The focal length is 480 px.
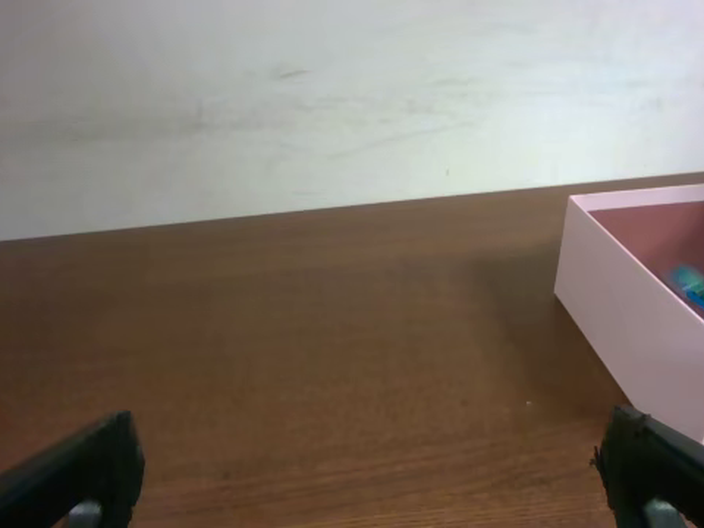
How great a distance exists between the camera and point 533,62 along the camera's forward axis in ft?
1.805

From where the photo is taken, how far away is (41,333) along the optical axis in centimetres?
44.7

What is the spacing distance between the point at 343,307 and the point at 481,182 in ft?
0.979

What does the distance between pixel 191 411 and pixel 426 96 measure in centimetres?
43.1

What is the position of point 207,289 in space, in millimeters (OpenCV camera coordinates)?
(-144, 26, 485)

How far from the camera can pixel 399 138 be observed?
0.592 m

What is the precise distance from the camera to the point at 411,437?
30.3 cm

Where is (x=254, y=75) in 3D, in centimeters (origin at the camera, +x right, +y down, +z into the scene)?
(-11.1, -21.6, 55.1)

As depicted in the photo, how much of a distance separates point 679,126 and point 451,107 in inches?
12.01

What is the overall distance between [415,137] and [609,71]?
0.246 m

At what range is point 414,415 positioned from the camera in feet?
1.044

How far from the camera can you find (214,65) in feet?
1.789

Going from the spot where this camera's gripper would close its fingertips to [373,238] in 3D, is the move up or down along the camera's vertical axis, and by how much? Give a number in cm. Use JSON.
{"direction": "up", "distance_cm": 6.3}

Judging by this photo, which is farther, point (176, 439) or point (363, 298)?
point (363, 298)

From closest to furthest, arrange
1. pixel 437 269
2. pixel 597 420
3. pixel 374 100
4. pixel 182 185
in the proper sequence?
1. pixel 597 420
2. pixel 437 269
3. pixel 374 100
4. pixel 182 185

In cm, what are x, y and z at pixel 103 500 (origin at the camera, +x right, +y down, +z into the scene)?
(-4.3, 4.1, 8.4)

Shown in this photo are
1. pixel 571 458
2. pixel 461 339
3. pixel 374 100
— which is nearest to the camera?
pixel 571 458

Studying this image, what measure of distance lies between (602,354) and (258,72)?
0.459m

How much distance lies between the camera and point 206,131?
58.1 centimetres

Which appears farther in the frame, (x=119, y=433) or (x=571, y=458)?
(x=571, y=458)

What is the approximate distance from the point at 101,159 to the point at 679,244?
2.070ft

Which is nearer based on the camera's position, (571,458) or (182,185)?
(571,458)

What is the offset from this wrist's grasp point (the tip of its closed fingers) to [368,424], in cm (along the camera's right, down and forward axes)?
(0.8, 7.3, 22.1)

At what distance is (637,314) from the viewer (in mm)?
288

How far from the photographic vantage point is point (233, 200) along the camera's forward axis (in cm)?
62.6

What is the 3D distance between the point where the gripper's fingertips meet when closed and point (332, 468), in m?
0.215

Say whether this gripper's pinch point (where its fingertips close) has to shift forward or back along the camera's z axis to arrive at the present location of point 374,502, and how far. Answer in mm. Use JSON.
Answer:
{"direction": "forward", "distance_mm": 172}
